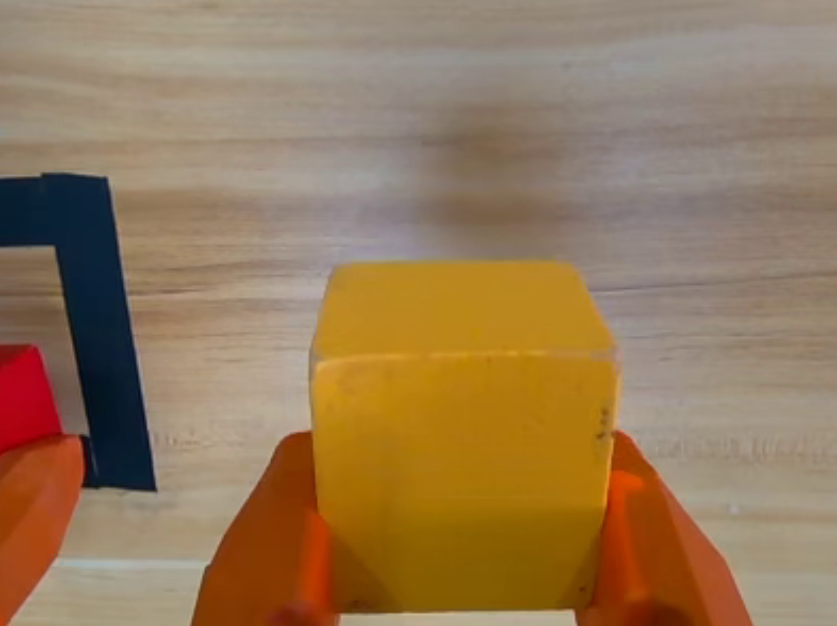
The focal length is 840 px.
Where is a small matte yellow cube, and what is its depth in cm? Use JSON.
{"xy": [465, 375], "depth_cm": 10.6}
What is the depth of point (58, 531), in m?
0.223
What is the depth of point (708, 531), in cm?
26.8
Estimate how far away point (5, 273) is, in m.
0.252
